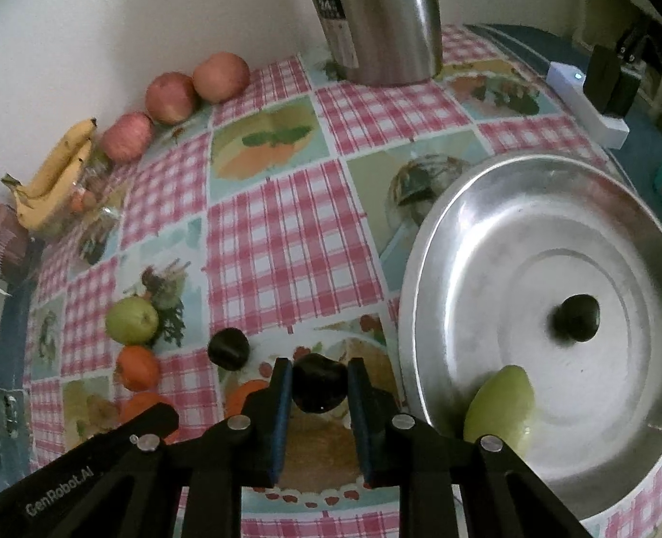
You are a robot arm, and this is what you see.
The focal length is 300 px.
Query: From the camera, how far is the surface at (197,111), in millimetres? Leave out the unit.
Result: 341
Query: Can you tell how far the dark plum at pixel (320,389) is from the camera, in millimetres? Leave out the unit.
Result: 121
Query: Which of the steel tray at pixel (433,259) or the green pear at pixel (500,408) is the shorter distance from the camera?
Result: green pear
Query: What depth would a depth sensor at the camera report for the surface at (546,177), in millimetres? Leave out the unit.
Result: 157
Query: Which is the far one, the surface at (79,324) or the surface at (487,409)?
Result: surface at (79,324)
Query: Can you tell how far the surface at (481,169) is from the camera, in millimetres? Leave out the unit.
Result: 156
